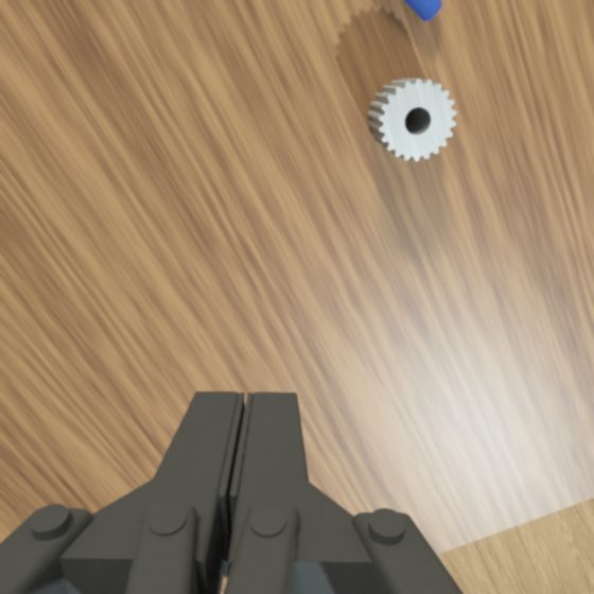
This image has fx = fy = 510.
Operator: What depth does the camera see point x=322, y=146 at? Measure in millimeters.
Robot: About 182 mm
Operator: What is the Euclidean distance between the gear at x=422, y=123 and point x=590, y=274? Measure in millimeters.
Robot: About 99 mm
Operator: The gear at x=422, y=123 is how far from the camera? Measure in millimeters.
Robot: About 166 mm
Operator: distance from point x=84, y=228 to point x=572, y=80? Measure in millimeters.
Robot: About 183 mm
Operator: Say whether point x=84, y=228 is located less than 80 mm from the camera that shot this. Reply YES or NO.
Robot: NO
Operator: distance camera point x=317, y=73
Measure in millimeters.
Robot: About 172 mm
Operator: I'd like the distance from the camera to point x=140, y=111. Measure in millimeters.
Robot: About 175 mm
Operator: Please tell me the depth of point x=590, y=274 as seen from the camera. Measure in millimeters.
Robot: About 205 mm
